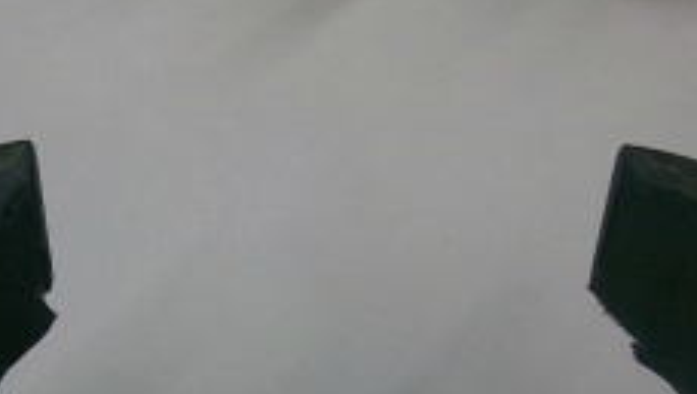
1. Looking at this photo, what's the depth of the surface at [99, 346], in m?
0.155 m
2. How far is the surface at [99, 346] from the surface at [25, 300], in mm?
74 mm
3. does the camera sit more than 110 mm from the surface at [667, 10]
yes
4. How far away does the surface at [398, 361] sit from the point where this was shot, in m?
0.150 m
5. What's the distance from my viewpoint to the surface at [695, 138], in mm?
194 mm
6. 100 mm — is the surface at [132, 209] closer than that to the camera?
no
